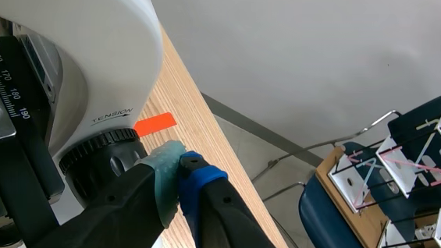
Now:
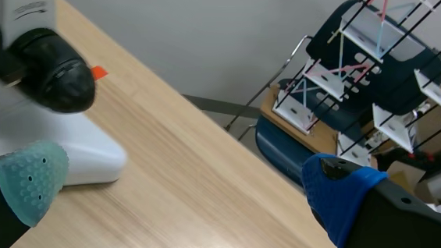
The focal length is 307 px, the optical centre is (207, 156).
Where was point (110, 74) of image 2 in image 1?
[177, 124]
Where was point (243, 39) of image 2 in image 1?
[326, 86]
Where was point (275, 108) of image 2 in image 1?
[331, 174]
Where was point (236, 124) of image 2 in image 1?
[284, 163]
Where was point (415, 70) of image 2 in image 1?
out of view
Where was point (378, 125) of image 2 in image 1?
[438, 238]
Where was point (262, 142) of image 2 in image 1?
[305, 205]
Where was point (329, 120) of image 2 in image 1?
[385, 205]
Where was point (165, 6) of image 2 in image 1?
[259, 31]
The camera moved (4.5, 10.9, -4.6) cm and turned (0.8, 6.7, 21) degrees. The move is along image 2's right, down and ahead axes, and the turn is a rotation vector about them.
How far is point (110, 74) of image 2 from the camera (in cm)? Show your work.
Same point in image 1: (177, 124)
Lens distortion: small
With the camera's turn undone = (177, 124) rotated by (-0.8, -6.7, -21) degrees = (132, 147)
Parallax in y = 147 − 74 = 73 px
Pixels from centre = 147 − 156 = -9 px
Depth = (focal length × move down − pixels from centre × move ahead) / parallax = (307 × 10.9 − (-9) × (-4.6)) / 73 = (3346.3 − 41.4) / 73 = 3304.9 / 73 = 45.3 cm
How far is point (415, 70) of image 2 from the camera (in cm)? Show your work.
Same point in image 1: out of view, so can't triangulate
Estimated depth ≈ 101.8 cm
